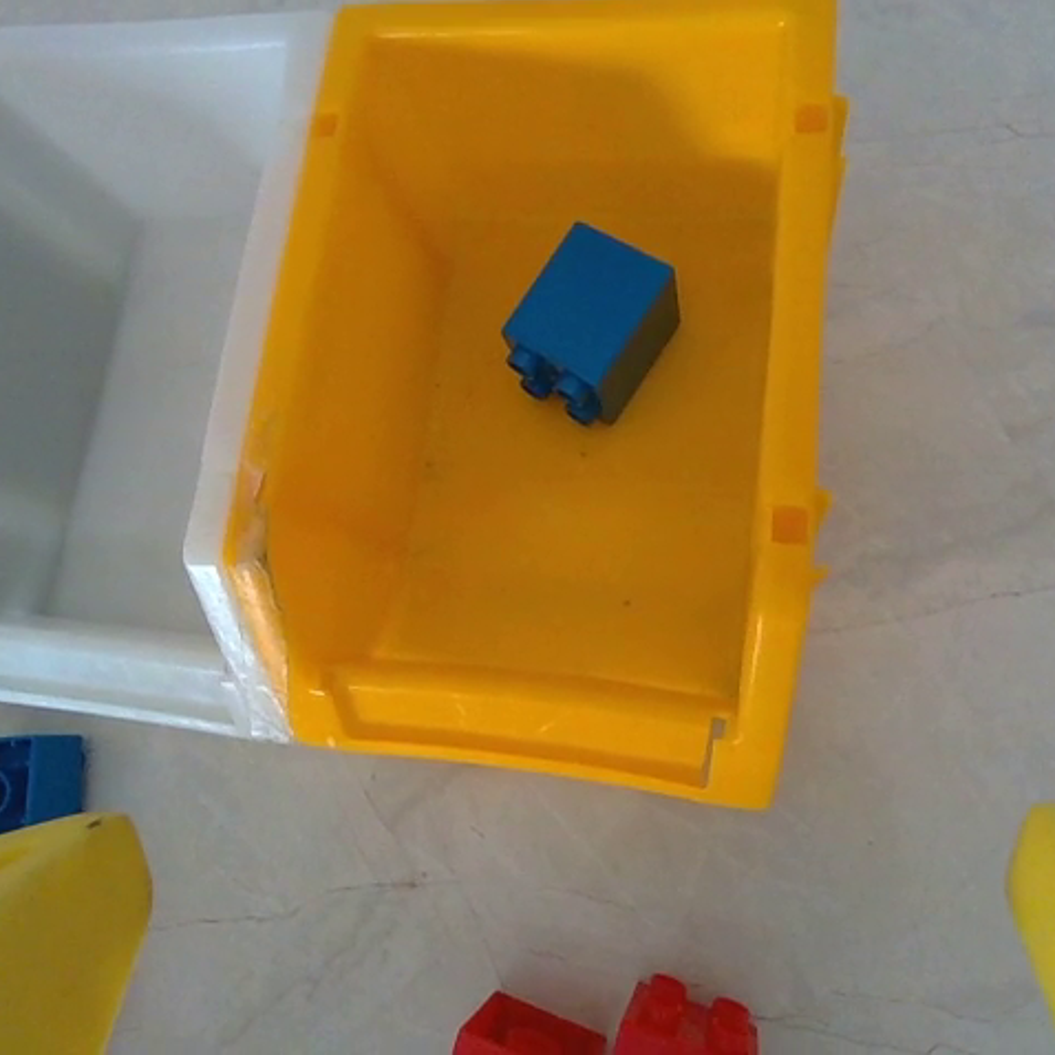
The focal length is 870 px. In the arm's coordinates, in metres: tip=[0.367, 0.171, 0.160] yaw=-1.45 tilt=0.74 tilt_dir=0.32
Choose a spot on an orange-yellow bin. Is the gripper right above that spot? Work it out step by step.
Orange-yellow bin: at (552, 736)
Where the gripper would land: (671, 801)
Offset right in the image ≈ -0.024 m
Offset up in the image ≈ 0.017 m
Image right, in the arm's axes = (cos(yaw), sin(yaw)) = (cos(-1.45), sin(-1.45)) = (0.121, -0.993)
Image up, in the arm's axes = (-sin(yaw), cos(yaw)) = (0.993, 0.121)
Move = offset right · image right + offset up · image up = -0.024 · (0.121, -0.993) + 0.017 · (0.993, 0.121) = (0.014, 0.026) m
New position = tip + move = (0.367, 0.171) + (0.014, 0.026) = (0.381, 0.197) m
Length of the move = √(0.014² + 0.026²) = 0.030 m
Lined up (within 0.02 m)? 0.030 ≥ 0.02, so no
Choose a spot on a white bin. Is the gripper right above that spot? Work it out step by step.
White bin: at (67, 661)
Where the gripper would land: (671, 801)
Offset right in the image ≈ -0.156 m
Offset up in the image ≈ 0.038 m
Image right, in the arm's axes = (cos(yaw), sin(yaw)) = (cos(-1.45), sin(-1.45)) = (0.121, -0.993)
Image up, in the arm's axes = (-sin(yaw), cos(yaw)) = (0.993, 0.121)
Move = offset right · image right + offset up · image up = -0.156 · (0.121, -0.993) + 0.038 · (0.993, 0.121) = (0.019, 0.160) m
New position = tip + move = (0.367, 0.171) + (0.019, 0.160) = (0.386, 0.331) m
Length of the move = √(0.019² + 0.160²) = 0.161 m
Lined up (within 0.02 m)? 0.161 ≥ 0.02, so no
